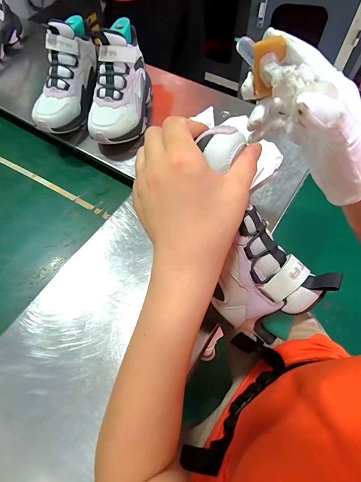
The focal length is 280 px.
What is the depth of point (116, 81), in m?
0.457
